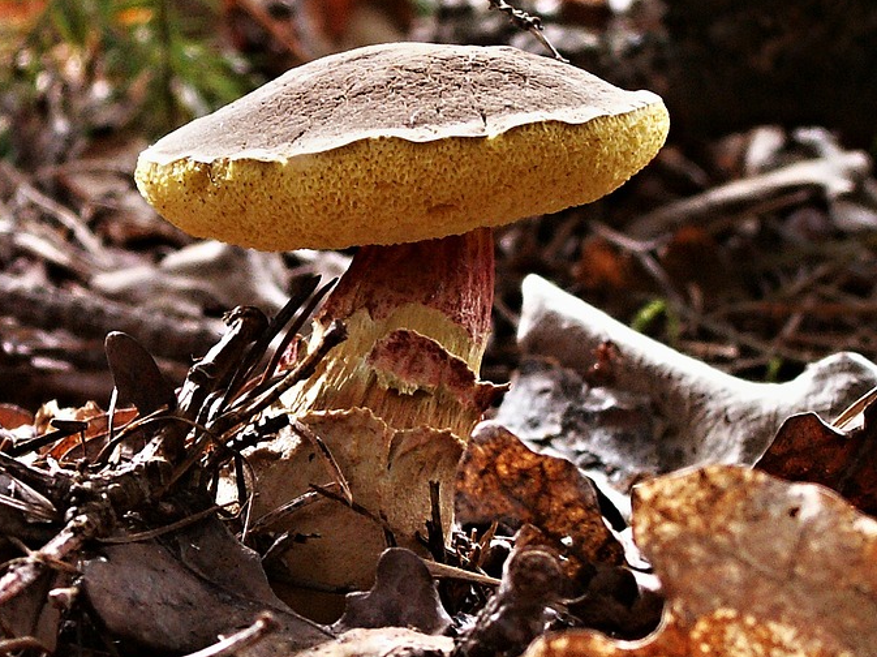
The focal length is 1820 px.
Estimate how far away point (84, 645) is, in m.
0.206
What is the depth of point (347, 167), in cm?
20.9
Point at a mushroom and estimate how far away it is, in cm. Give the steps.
Location: (407, 263)
Edges: (291, 598), (456, 48)
Size in the image = √((456 − 291)² + (598 − 48)²) = 574 px
Real size ≈ 7.0 cm
Depth = focal length × real size ÷ size in the image = 1820 × 7.0 ÷ 574 = 22.2 cm
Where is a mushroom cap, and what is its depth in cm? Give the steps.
Location: (402, 149)
Edges: (136, 179), (666, 119)
Size in the image = √((666 − 136)² + (179 − 119)²) = 533 px
Real size ≈ 6.3 cm
Depth = focal length × real size ÷ size in the image = 1820 × 6.3 ÷ 533 = 21.5 cm
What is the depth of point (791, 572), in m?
0.185
